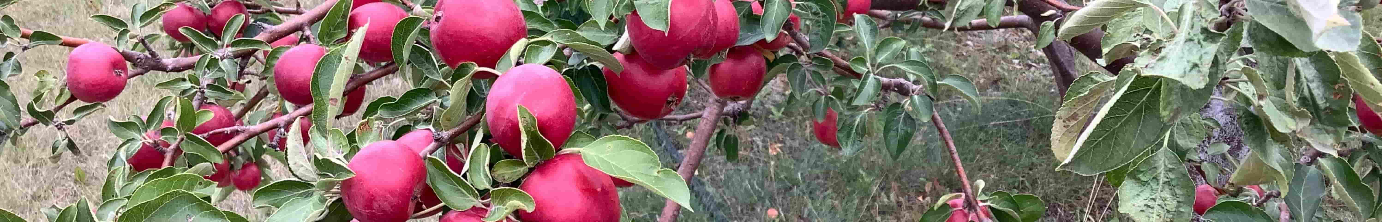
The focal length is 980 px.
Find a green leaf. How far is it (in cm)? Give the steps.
Position in the image: (636, 167)
Edge pixels: (590, 143), (690, 194)
Apparent size = √((690 − 590)² + (194 − 143)²) = 112 px
True size ≈ 8.0 cm
Distance = focal length × true size / apparent size = 980 × 8.0 / 112 = 70.0 cm
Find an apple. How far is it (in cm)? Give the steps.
Position in the image: (536, 101)
Edge pixels: (485, 115), (575, 97)
Apparent size = √((575 − 485)² + (115 − 97)²) = 92 px
True size ≈ 6.8 cm
Distance = focal length × true size / apparent size = 980 × 6.8 / 92 = 72.4 cm
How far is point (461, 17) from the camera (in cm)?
82.1
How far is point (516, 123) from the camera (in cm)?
70.3
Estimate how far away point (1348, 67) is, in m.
0.684
